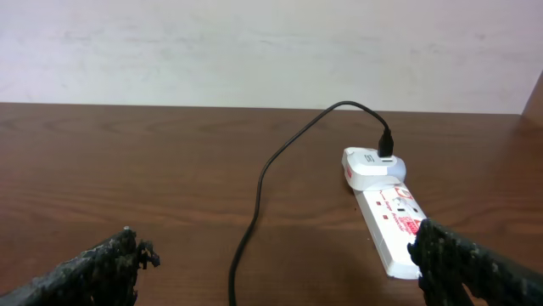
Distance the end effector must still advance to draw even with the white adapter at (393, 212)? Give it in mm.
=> 184 millimetres
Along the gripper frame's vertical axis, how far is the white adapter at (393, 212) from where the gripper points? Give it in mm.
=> down 121 millimetres
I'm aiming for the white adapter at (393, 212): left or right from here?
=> right
